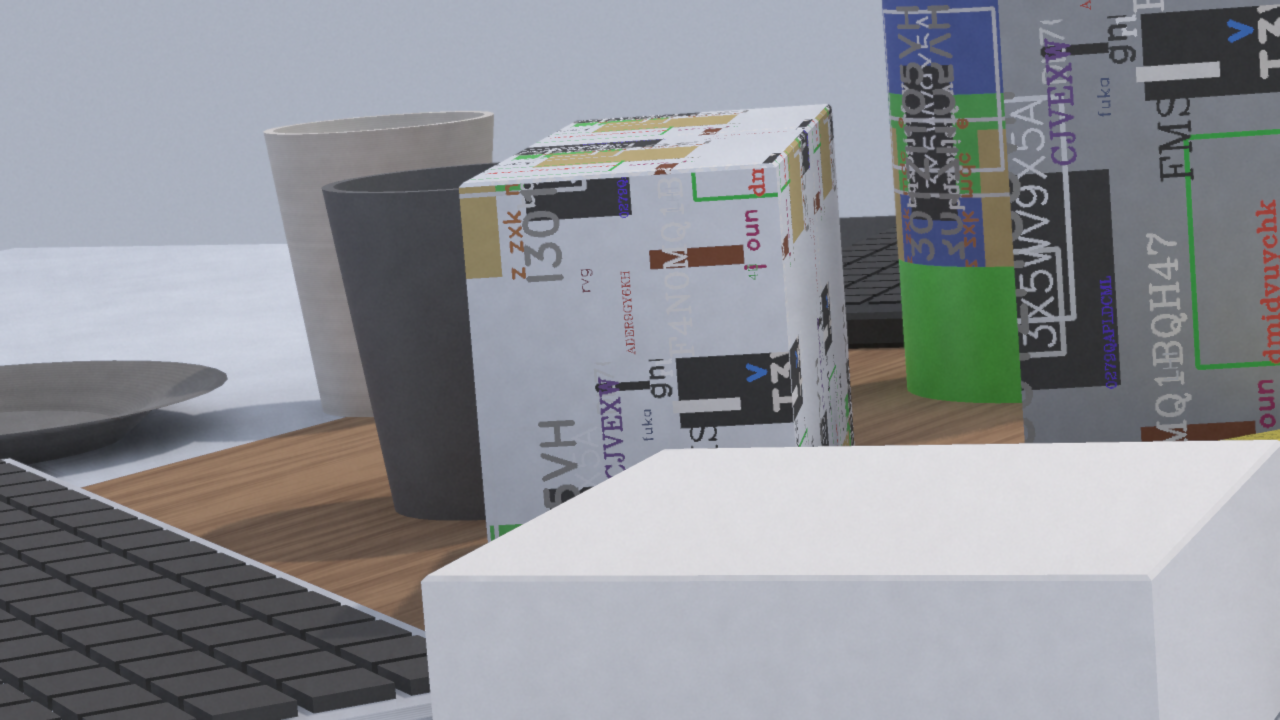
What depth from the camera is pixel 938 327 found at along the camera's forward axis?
101.5cm

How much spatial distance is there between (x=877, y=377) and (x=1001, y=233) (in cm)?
9.3

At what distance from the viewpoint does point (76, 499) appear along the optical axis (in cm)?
85.5

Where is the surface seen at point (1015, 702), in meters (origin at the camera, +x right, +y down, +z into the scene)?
(0.058, 0.053, 0.534)

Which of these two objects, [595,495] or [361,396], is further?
[361,396]

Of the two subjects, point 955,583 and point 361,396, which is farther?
point 361,396

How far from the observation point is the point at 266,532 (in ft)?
2.906

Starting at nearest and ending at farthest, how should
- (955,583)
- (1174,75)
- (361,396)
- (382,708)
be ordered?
1. (955,583)
2. (382,708)
3. (1174,75)
4. (361,396)

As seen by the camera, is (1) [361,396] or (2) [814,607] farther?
(1) [361,396]

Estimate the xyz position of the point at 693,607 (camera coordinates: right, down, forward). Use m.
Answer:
(0.009, 0.039, 0.550)

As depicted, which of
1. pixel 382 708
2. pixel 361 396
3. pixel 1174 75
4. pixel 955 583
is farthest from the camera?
pixel 361 396

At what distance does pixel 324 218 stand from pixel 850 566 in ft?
1.747

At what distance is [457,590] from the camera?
56.3 cm

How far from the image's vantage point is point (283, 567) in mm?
837

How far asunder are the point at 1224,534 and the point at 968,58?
43.0 centimetres

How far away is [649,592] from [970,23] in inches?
18.43

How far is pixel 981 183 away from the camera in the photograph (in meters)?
0.997

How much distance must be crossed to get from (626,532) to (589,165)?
145 millimetres

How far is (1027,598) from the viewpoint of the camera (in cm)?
53.1

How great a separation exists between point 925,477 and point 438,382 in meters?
0.271

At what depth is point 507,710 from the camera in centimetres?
56.4

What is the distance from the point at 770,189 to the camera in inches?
27.13

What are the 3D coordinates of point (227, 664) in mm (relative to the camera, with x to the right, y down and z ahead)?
(-79, 58, 663)
